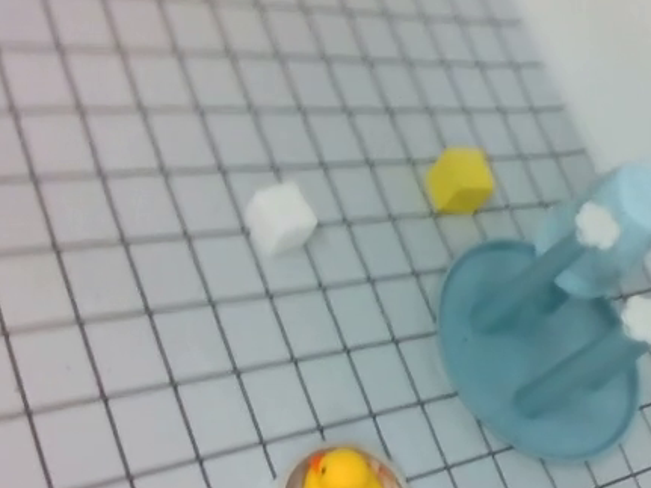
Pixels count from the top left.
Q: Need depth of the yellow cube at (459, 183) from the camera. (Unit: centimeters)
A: Close to 69.0 cm.
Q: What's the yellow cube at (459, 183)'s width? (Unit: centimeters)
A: 5.3 cm
